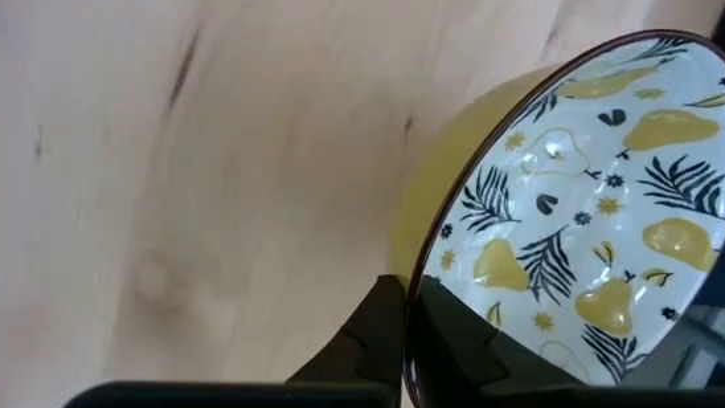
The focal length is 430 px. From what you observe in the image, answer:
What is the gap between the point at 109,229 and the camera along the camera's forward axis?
0.499 feet

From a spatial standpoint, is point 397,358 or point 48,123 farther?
point 48,123

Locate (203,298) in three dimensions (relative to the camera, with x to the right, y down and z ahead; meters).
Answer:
(-0.065, 0.038, 0.170)

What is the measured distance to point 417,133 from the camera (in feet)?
0.606

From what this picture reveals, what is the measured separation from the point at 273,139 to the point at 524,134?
90mm

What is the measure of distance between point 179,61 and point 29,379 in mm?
132

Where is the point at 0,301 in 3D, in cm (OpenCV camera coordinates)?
(-12.8, 3.4, 14.5)

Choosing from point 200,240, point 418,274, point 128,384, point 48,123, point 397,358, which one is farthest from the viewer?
point 200,240

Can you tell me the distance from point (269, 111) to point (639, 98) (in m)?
0.124

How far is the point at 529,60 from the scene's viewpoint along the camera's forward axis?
195mm

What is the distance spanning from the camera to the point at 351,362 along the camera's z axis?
61mm

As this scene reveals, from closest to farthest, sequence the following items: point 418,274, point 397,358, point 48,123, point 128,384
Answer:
1. point 128,384
2. point 397,358
3. point 418,274
4. point 48,123

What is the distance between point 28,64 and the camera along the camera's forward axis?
132mm

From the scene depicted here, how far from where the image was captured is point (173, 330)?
170 mm

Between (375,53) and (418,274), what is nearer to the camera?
(418,274)

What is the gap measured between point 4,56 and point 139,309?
96 mm

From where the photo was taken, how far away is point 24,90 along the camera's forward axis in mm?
133

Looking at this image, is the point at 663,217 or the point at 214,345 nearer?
the point at 663,217

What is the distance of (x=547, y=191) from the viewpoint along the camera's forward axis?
153 millimetres

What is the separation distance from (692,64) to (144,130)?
0.171m

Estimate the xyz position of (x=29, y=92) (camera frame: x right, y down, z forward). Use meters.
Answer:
(-0.107, -0.036, 0.134)

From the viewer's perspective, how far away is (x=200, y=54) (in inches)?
5.84

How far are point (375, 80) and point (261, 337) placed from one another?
118mm
